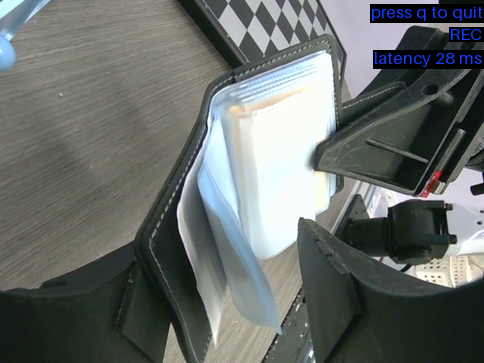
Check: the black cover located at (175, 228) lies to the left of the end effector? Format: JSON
{"result": true}
